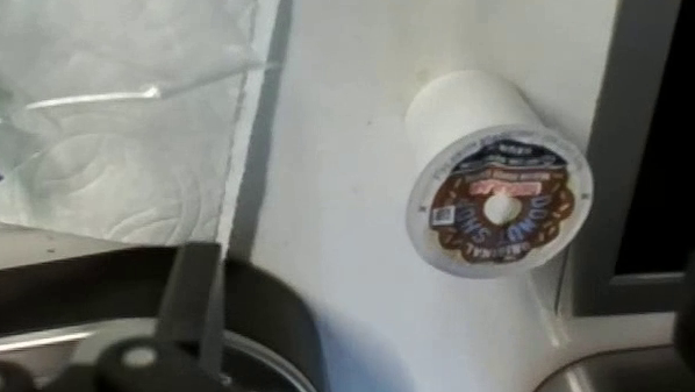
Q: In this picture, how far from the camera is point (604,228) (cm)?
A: 29.6
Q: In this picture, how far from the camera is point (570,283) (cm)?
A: 31.1
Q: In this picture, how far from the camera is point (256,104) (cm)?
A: 24.9
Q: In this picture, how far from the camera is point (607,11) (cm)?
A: 24.9
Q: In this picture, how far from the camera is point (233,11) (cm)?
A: 23.2
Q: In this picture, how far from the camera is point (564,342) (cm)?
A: 33.4
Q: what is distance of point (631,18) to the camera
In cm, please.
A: 25.0
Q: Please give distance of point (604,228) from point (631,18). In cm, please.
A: 7.7
